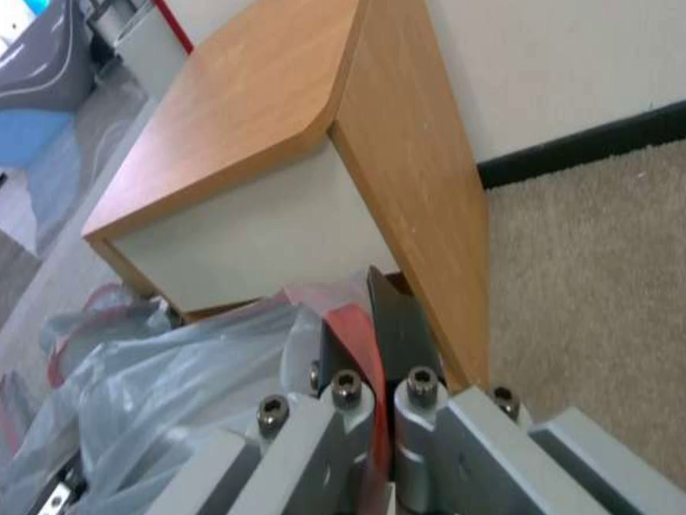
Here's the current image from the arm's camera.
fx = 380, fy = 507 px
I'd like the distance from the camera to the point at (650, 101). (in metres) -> Close to 0.625 metres.
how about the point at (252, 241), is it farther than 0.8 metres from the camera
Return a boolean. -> False
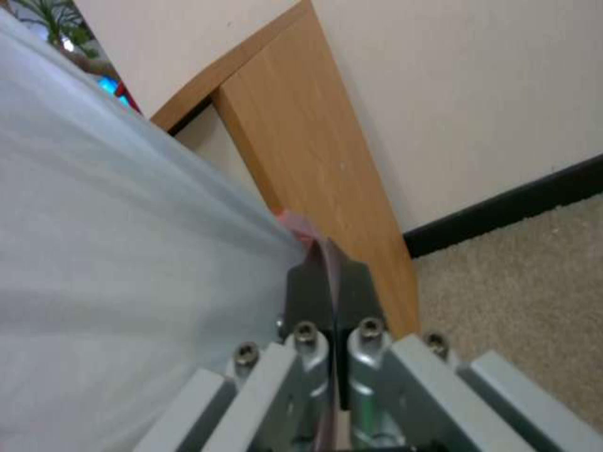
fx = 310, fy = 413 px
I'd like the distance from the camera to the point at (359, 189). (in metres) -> Close to 0.446 metres.
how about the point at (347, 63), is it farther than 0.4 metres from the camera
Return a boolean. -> True
